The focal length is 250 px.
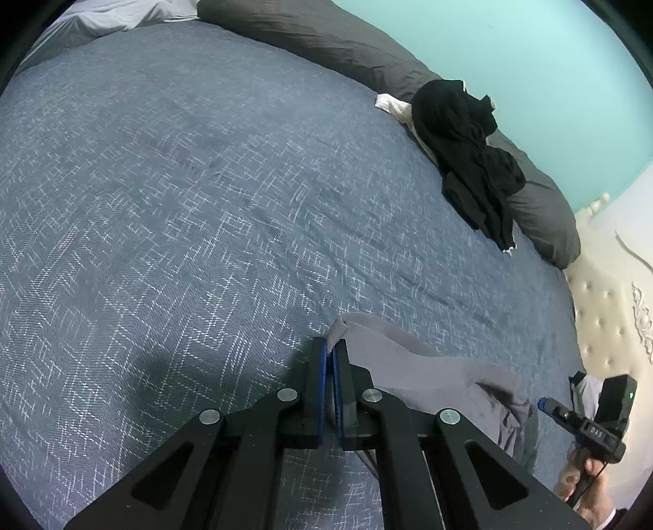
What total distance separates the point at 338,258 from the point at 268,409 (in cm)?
14.5

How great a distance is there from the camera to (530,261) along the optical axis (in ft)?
2.133

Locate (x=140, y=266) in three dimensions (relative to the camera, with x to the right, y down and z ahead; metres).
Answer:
(-0.110, -0.007, 0.118)

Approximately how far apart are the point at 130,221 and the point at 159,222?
0.022 meters

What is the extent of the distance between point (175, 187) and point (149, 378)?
5.21 inches

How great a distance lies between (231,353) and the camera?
12.8cm

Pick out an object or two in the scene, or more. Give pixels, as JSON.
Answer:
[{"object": "long dark grey pillow", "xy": [335, 45]}, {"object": "padded cream headboard", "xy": [612, 318]}]

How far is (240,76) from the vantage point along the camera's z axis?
0.947 feet

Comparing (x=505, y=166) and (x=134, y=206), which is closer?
(x=134, y=206)

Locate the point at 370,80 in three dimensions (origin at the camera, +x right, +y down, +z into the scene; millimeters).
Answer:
(113, -525, 509)

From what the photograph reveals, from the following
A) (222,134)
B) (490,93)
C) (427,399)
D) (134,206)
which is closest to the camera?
(134,206)

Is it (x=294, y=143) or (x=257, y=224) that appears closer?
(x=257, y=224)

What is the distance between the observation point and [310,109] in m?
0.328

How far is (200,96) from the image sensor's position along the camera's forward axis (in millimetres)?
217

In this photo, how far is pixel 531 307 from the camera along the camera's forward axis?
473 millimetres

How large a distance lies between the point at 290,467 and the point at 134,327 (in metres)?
0.116

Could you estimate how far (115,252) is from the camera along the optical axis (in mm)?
111

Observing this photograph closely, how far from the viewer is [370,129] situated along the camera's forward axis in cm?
40.1
